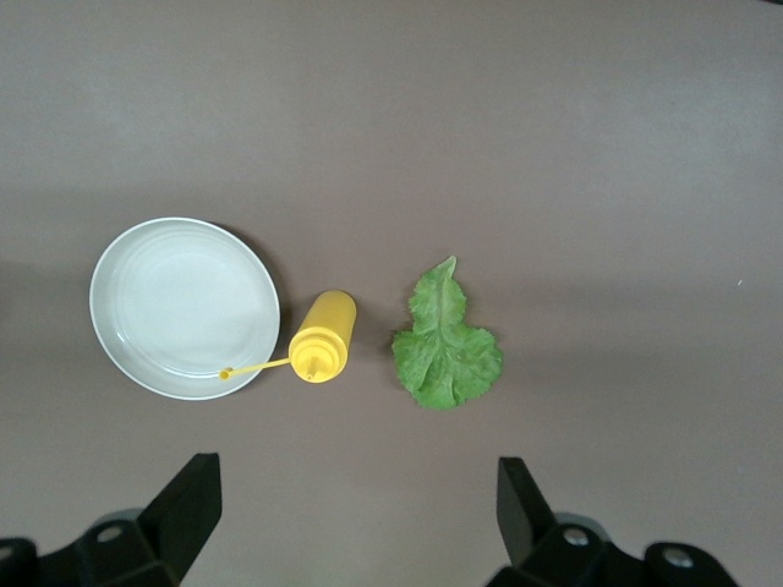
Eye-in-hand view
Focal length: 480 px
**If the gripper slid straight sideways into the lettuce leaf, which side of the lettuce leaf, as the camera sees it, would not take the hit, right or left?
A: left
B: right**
B

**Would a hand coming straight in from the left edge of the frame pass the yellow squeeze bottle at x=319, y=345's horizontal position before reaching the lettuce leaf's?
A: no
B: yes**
B

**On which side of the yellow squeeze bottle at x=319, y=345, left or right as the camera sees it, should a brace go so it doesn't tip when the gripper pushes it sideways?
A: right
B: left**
B

